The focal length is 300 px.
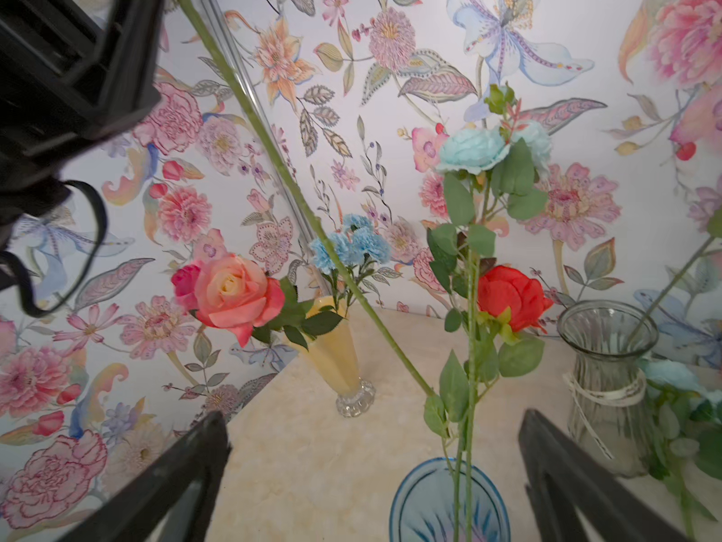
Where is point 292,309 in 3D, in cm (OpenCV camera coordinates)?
(-9.0, 4.6, 40.5)

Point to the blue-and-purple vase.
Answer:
(417, 489)

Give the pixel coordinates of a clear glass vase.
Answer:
(606,375)

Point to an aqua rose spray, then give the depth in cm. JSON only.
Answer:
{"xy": [473, 150], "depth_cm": 25.8}

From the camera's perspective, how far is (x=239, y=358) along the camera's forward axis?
2.972 feet

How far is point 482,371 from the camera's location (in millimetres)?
301

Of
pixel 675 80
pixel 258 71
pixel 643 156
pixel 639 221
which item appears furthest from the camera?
pixel 258 71

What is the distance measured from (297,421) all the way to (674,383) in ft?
2.28

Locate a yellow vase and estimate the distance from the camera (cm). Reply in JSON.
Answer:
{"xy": [333, 356], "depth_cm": 60.1}

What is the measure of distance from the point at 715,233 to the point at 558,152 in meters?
0.24

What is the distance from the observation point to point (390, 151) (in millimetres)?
668

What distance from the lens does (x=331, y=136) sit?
0.76 m

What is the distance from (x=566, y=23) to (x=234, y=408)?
1067 millimetres

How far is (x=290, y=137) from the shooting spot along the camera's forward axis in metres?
0.86

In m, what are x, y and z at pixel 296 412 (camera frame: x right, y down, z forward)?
(-0.156, 0.318, 0.753)

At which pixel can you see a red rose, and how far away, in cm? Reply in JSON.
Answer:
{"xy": [512, 295], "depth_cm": 30.0}

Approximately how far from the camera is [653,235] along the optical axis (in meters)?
0.45

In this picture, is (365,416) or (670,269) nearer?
(670,269)

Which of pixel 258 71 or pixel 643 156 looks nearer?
pixel 643 156

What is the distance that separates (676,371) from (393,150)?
1.949 feet

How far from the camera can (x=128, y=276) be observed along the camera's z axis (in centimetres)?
71.3

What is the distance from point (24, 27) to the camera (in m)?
0.11
